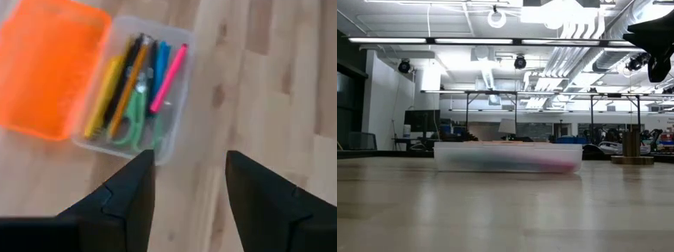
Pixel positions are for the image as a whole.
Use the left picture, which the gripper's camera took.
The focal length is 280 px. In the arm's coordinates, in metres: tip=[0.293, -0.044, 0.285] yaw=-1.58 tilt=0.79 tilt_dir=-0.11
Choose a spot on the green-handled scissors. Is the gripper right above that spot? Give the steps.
Green-handled scissors: at (135, 121)
Going straight down, the gripper lands at: (156, 222)
Gap right in the picture ≈ -0.034 m
Gap up in the picture ≈ 0.130 m
Picture right, in the arm's axes = (cos(yaw), sin(yaw)) = (cos(-1.58), sin(-1.58)) = (-0.009, -1.000)
Picture up, in the arm's axes = (-sin(yaw), cos(yaw)) = (1.000, -0.009)
Move = gap right × picture right + gap up × picture up = -0.034 × (-0.009, -1.000) + 0.130 × (1.000, -0.009) = (0.130, 0.033) m
New position = tip + move = (0.293, -0.044) + (0.130, 0.033) = (0.423, -0.011) m
Distance to move = √(0.130² + 0.033²) = 0.134 m
Lined up (within 0.02 m)? 0.134 ≥ 0.02, so no
